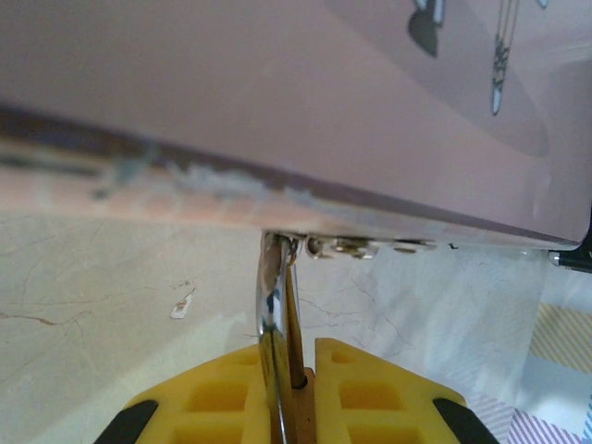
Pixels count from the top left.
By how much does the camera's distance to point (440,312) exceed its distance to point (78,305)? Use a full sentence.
Relative to point (78,305), point (440,312) is further back by 17.9 centimetres.
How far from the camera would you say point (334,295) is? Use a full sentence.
From the viewpoint of this photo, point (334,295) is 18.0 centimetres away.
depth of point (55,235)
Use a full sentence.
Seen from the camera, point (55,235) lies at a depth of 9.2 centimetres.
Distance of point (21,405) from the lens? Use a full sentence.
In camera coordinates, point (21,405) has a depth of 9.2 centimetres.
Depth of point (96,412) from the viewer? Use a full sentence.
Seen from the camera, point (96,412) lies at a depth of 10.6 centimetres.
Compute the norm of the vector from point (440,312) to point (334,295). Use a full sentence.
In the real scene, point (440,312) and point (334,295) are separated by 13.9 centimetres, point to point.
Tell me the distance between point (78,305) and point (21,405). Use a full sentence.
The estimated distance from point (21,405) to point (78,305) is 2.7 centimetres.
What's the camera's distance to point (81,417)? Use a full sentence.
Relative to the camera, point (81,417) sits at a depth of 10.3 centimetres.
